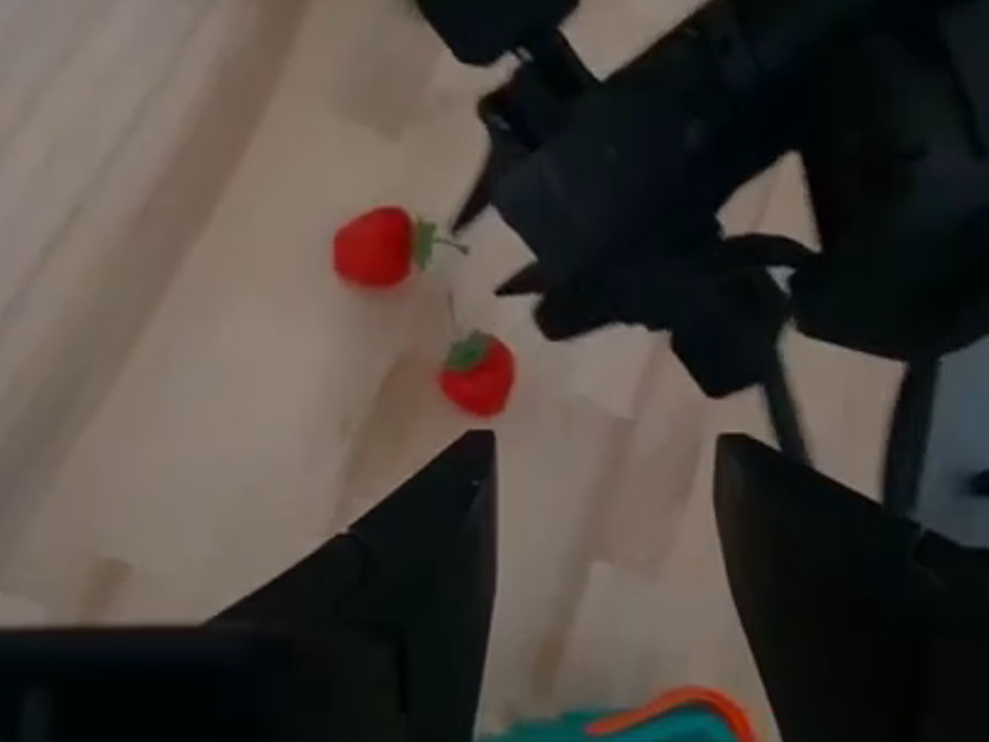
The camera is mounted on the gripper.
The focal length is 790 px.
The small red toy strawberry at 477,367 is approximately 0.036 m in width.
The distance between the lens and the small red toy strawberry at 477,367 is 0.386 m.
